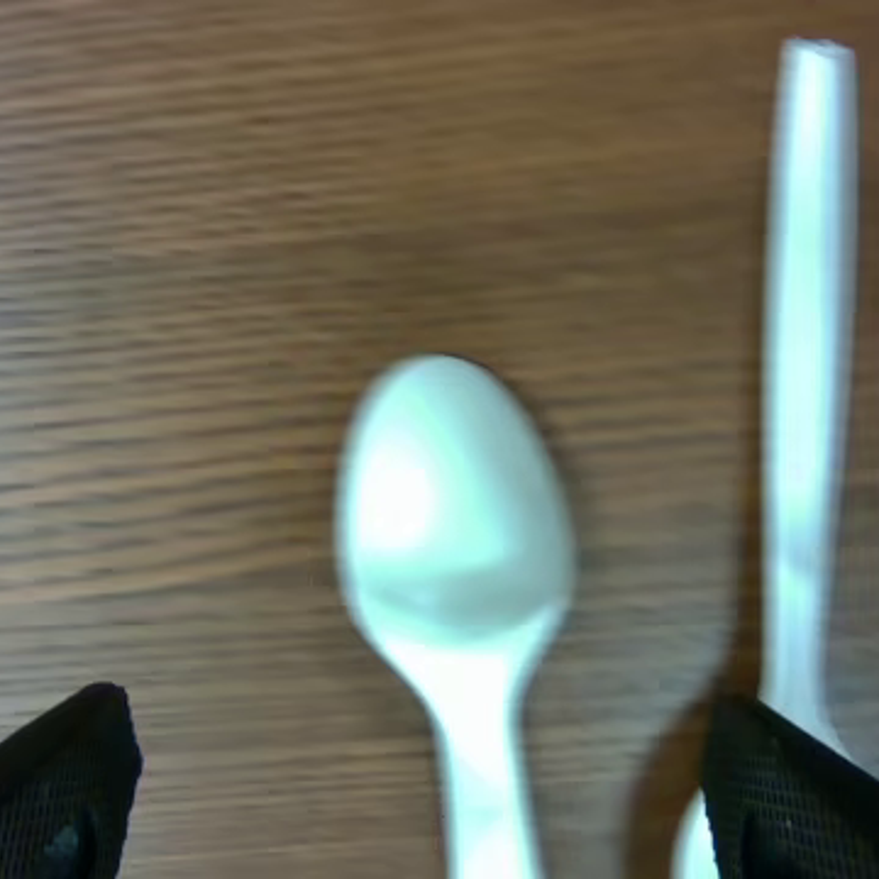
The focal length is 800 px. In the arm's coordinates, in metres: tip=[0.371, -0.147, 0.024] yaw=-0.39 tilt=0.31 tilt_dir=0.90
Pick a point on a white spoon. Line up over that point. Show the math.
White spoon: at (455, 526)
Where the gripper would land: (400, 629)
Offset right in the image ≈ 0.008 m
Offset up in the image ≈ 0.017 m
Image right, in the arm's axes = (cos(yaw), sin(yaw)) = (cos(-0.39), sin(-0.39)) = (0.925, -0.380)
Image up, in the arm's axes = (-sin(yaw), cos(yaw)) = (0.380, 0.925)
Move = offset right × image right + offset up × image up = 0.008 × (0.925, -0.380) + 0.017 × (0.380, 0.925) = (0.014, 0.013) m
Target = tip + move = (0.371, -0.147) + (0.014, 0.013) = (0.385, -0.134) m
Length of the move = √(0.014² + 0.013²) = 0.019 m
Lined up before the move (within 0.02 m)? 0.019 < 0.02, so yes
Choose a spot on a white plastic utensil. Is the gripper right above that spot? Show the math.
White plastic utensil: at (811, 142)
Where the gripper would land: (400, 629)
Offset right in the image ≈ 0.064 m
Offset up in the image ≈ 0.076 m
Image right, in the arm's axes = (cos(yaw), sin(yaw)) = (cos(-0.39), sin(-0.39)) = (0.925, -0.380)
Image up, in the arm's axes = (-sin(yaw), cos(yaw)) = (0.380, 0.925)
Move = offset right × image right + offset up × image up = 0.064 × (0.925, -0.380) + 0.076 × (0.380, 0.925) = (0.088, 0.046) m
Target = tip + move = (0.371, -0.147) + (0.088, 0.046) = (0.459, -0.101) m
Length of the move = √(0.088² + 0.046²) = 0.099 m
Lined up (within 0.02 m)? 0.099 ≥ 0.02, so no
